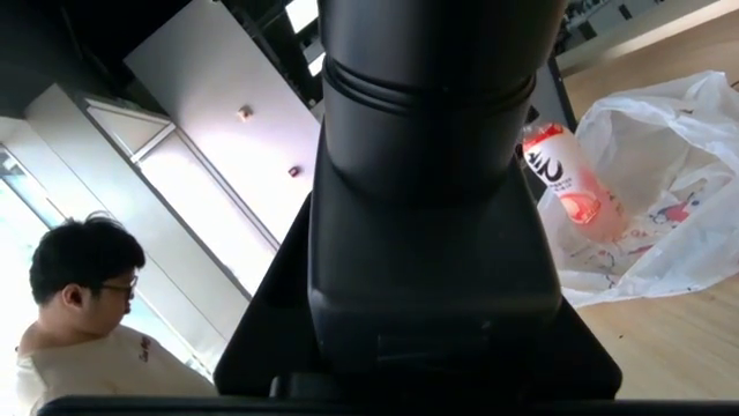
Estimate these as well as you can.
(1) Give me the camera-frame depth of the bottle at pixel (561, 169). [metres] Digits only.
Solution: 0.48
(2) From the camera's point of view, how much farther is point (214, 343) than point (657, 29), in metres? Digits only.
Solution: 2.36
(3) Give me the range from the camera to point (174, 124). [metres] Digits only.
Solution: 3.82
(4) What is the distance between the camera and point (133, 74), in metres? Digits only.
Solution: 3.74
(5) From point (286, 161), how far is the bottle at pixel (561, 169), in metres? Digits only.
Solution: 3.64
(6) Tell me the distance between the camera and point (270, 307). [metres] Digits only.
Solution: 0.08
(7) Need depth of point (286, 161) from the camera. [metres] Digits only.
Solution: 3.92
